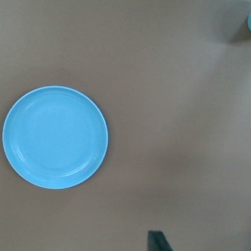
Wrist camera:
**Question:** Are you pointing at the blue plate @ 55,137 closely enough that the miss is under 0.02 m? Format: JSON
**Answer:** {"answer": false}

